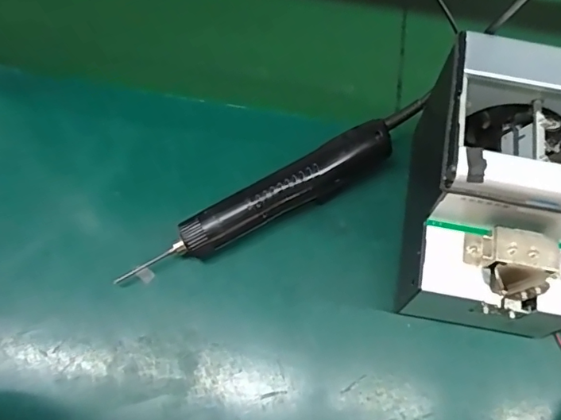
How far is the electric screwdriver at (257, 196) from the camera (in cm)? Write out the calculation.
Edge pixels: (115, 284), (390, 131)
True size across the view ≈ 27.2 cm
Size in pixels = √((390 - 115)² + (284 - 131)²) = 315 px
Focal length ≈ 490 px
Depth = focal length × true size / size in pixels = 490 × 27.2 / 315 = 42.3 cm
